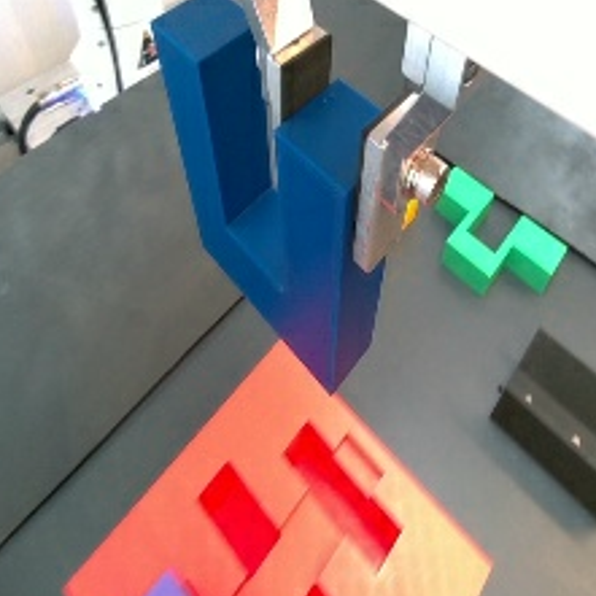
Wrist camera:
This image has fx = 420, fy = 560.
| measured depth of the spot at pixel [451, 527] | 13.2 in |
| the spot at pixel [125, 478] vs the spot at pixel [203, 44] closest | the spot at pixel [203, 44] |
| lens-to-spot at pixel [564, 378] distance | 16.8 in |
| the spot at pixel [451, 527] / the spot at pixel [39, 475] distance | 14.3 in |
| the spot at pixel [392, 163] / the spot at pixel [157, 422] distance | 15.2 in |
| farther of the spot at pixel [39, 475] and the spot at pixel [392, 163] | the spot at pixel [39, 475] |
